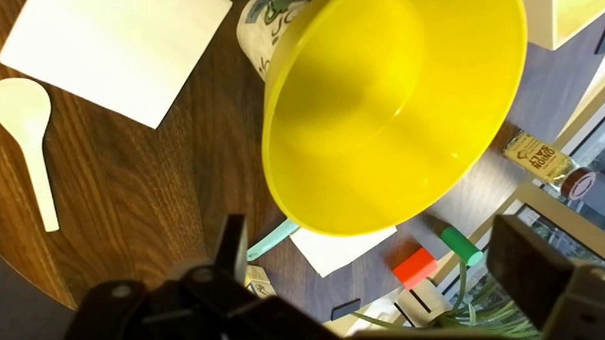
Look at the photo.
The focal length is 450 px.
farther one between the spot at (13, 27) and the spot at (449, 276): The spot at (449, 276)
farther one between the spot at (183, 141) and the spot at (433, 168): The spot at (183, 141)
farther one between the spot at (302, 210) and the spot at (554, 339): The spot at (302, 210)
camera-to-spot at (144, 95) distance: 36.6 cm
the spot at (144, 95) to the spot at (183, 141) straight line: 5.8 cm
